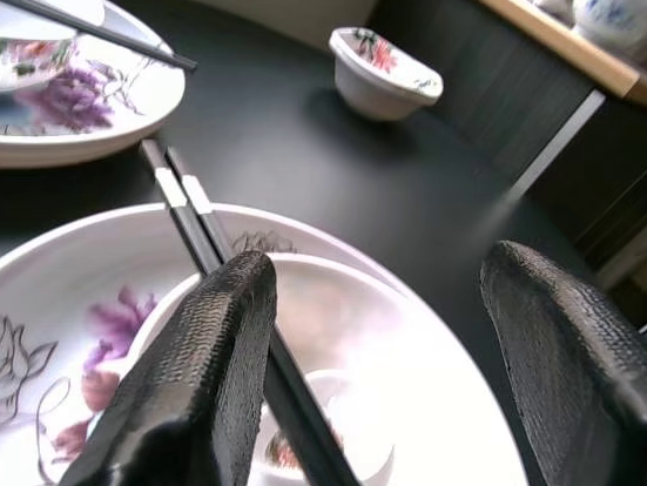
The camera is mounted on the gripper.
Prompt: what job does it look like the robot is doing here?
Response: setting or clearing a table

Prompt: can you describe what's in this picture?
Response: a gripper with two dark textured fingers is over a dark table set with floral-patterned white dishes and black chopsticks.

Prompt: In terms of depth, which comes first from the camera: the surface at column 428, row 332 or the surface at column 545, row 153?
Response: the surface at column 428, row 332

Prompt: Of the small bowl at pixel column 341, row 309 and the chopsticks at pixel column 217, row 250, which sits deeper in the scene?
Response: the small bowl

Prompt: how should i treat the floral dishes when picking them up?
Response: gently, they look breakable

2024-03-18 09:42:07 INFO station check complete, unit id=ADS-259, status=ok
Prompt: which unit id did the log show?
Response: ADS-259

